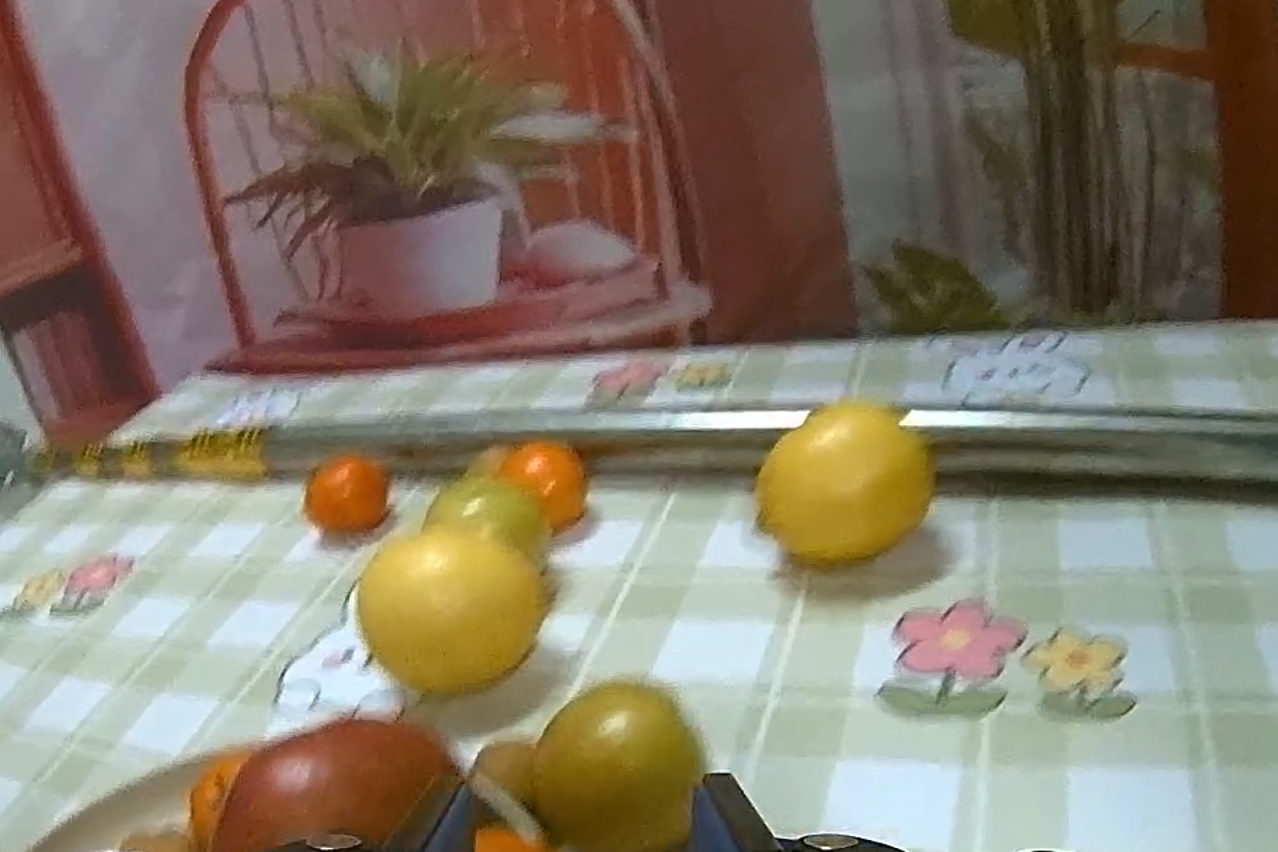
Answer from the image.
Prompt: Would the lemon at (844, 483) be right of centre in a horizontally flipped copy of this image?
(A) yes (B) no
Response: B

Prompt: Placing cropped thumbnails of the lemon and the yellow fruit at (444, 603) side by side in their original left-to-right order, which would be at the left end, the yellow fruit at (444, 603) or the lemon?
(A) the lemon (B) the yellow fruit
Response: B

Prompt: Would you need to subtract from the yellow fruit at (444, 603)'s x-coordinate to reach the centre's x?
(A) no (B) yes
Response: A

